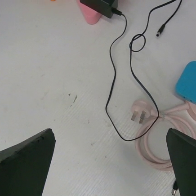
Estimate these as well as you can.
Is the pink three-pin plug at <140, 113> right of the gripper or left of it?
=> right
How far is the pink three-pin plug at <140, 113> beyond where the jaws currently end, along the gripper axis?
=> 14 centimetres
